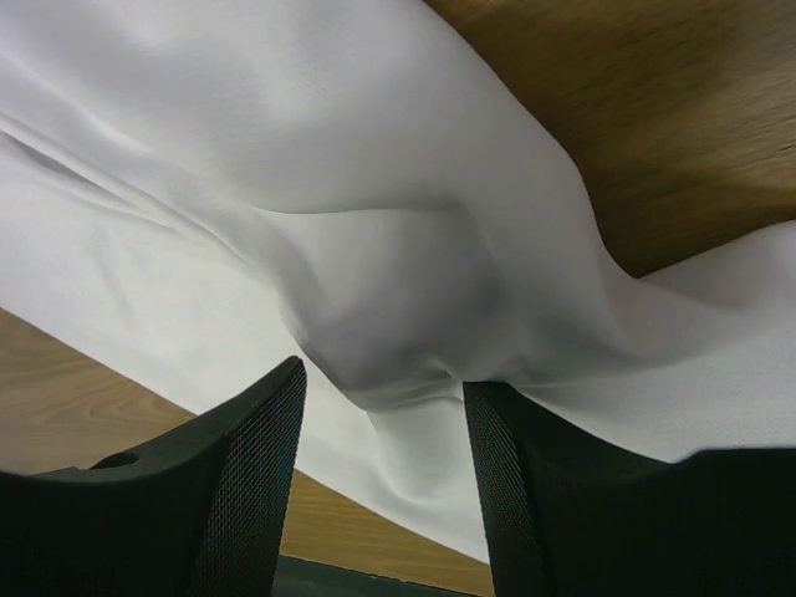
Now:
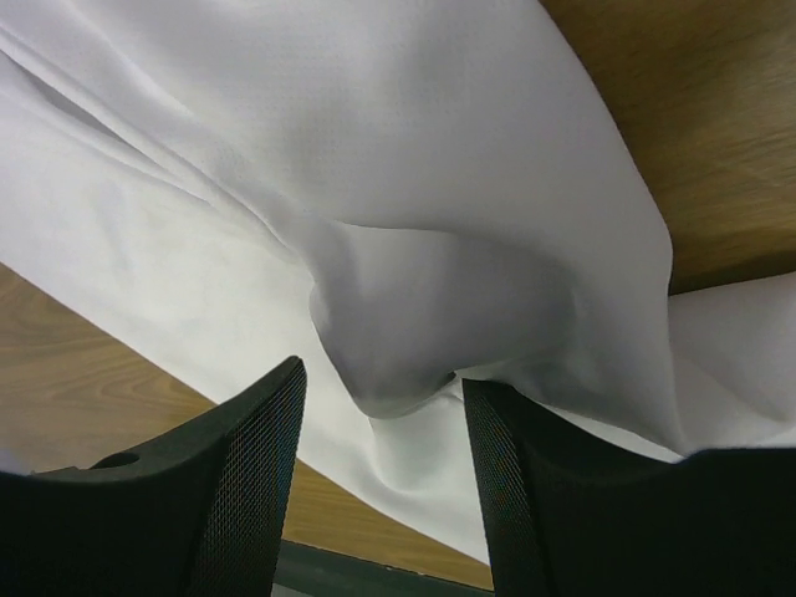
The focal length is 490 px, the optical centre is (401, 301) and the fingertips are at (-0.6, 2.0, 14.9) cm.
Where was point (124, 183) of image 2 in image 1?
[107, 224]
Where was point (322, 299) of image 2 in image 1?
[289, 303]
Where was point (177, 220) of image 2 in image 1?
[156, 253]
